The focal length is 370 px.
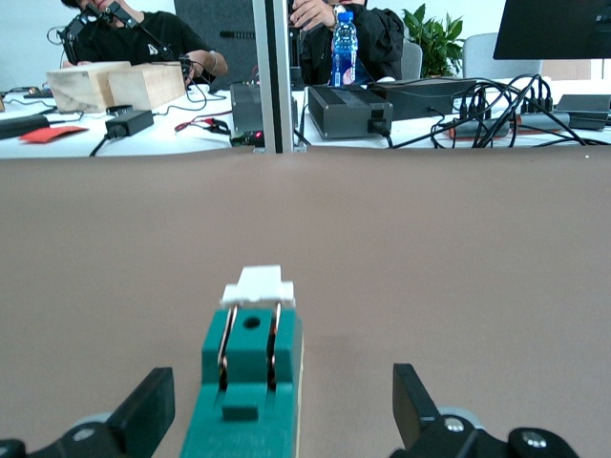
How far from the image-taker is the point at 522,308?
0.243 m

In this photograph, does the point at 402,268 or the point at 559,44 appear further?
the point at 559,44

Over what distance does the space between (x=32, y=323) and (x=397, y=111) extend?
676 mm

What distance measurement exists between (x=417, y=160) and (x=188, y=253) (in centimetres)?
33.6

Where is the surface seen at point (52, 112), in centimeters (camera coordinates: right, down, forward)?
(-63.5, -30.1, 91.1)

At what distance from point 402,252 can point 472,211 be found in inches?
4.40

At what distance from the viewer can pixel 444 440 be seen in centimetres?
9.7

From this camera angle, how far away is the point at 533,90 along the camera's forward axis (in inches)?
24.96

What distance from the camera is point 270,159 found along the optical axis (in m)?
0.520

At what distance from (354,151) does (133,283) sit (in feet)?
1.196

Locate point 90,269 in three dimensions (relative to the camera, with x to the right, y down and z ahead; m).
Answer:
(-0.177, 0.030, 0.298)

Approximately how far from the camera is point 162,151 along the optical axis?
59.0 cm

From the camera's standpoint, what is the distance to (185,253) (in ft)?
1.035

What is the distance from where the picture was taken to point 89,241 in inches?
13.36

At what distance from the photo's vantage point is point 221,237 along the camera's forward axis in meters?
0.338

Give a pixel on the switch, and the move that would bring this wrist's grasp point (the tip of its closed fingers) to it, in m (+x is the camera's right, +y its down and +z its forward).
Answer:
(250, 378), offset (-0.015, 0.001, -0.003)

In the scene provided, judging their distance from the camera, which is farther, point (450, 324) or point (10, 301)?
point (10, 301)

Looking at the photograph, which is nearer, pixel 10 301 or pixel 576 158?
pixel 10 301
